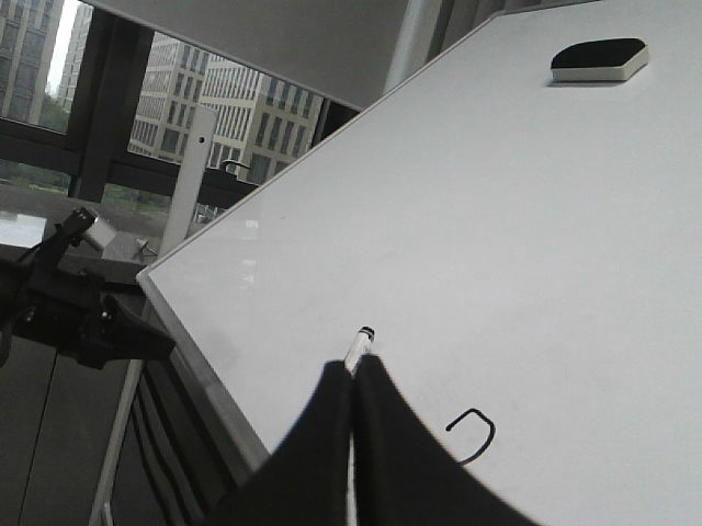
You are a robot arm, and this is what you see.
Along whichever side is longest, how long is the black-and-white eraser seen at [598, 61]?

~117 millimeters

Out of the black-and-white eraser seen at [598, 61] and the dark stand seen at [78, 311], which one is the farther away?

the black-and-white eraser

